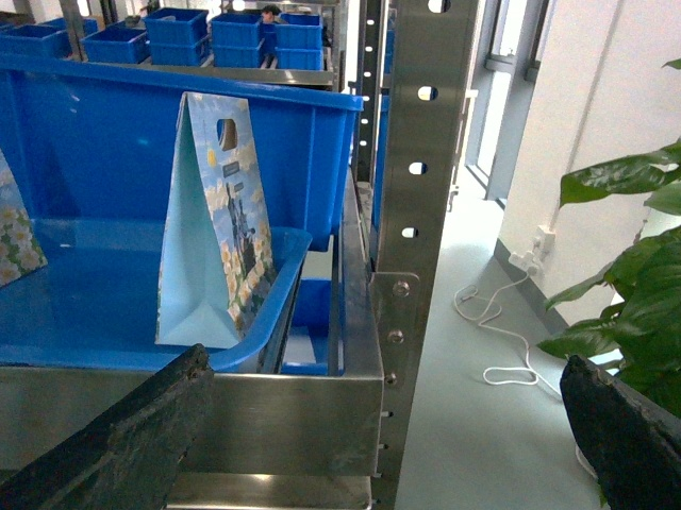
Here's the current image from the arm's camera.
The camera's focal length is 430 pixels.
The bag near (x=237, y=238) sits 21 centimetres from the gripper's fingertips.
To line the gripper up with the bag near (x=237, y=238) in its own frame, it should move 9 centimetres to the left and 6 centimetres down.
